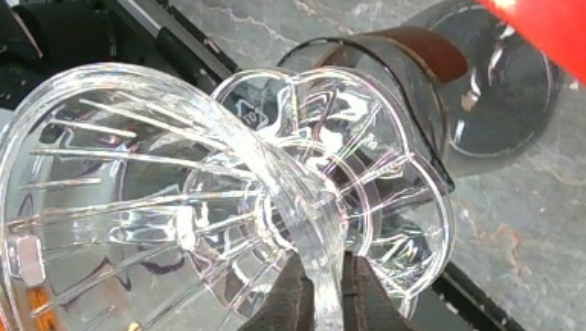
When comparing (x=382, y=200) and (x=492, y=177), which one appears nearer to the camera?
(x=382, y=200)

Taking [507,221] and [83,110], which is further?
[507,221]

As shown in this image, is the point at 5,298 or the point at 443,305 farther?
the point at 443,305

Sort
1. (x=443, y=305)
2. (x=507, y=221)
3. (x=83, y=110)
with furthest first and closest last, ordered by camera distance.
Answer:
(x=443, y=305), (x=507, y=221), (x=83, y=110)

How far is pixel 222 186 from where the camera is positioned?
17.7cm

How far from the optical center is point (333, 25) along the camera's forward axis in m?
0.389

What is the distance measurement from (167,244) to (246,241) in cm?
2.3

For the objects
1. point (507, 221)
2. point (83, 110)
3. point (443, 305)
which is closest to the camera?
point (83, 110)

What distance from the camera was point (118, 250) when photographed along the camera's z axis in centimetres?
18.4

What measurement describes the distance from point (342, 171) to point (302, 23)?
242mm

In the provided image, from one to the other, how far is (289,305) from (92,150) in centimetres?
8.9

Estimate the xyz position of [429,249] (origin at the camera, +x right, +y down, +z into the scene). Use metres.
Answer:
(0.038, 0.023, 0.180)

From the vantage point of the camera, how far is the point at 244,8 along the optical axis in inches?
16.91

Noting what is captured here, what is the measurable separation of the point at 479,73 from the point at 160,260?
216 millimetres

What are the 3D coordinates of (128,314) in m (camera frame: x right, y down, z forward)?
(-0.045, 0.041, 0.183)

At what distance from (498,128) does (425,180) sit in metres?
0.178

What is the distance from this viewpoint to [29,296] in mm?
177

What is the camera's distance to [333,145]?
178 mm

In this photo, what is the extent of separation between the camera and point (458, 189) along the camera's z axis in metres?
0.364

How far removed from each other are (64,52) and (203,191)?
322 millimetres

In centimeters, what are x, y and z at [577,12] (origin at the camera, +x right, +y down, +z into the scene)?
(3.7, -2.0, 8.3)

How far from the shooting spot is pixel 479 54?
0.335m

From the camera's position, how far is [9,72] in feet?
1.362
